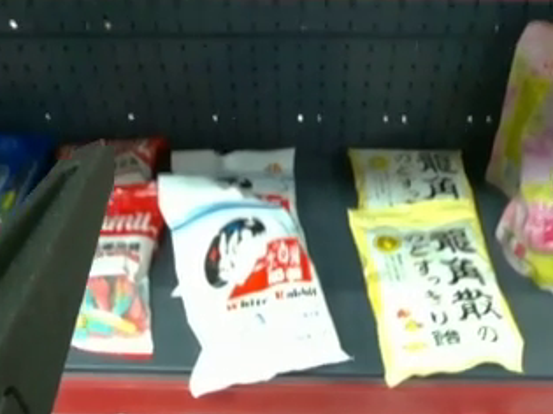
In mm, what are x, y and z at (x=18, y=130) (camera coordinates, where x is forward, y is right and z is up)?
(649, -286, 85)

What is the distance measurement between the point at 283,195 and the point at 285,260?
112mm

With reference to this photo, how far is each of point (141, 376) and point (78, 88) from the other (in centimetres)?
30.6

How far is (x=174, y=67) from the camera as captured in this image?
0.583 metres

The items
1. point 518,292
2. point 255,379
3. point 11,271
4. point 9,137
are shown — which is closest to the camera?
point 11,271

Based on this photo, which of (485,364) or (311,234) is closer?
(485,364)

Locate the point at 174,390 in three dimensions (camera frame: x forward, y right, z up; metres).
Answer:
(0.478, -0.082, -0.150)

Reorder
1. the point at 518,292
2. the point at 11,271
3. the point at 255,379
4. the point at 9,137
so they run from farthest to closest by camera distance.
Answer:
the point at 9,137
the point at 518,292
the point at 255,379
the point at 11,271

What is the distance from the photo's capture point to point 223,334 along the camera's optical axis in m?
0.473

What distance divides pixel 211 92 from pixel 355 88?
15.0 cm

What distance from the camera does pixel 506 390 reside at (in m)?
0.481

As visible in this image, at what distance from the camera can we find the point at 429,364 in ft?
1.540

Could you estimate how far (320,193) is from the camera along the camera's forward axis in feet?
2.025

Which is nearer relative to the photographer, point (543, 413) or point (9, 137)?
point (543, 413)

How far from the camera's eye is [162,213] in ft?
1.845

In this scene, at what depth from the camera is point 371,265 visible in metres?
0.536

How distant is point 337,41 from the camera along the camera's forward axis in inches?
21.88

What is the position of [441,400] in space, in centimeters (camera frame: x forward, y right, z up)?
(48.4, 13.9, -16.3)

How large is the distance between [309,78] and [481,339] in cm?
30.0

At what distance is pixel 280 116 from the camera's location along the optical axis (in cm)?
62.7

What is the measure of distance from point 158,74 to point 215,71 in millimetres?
58

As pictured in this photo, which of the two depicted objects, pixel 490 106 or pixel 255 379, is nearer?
pixel 255 379

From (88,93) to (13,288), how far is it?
56.1 cm
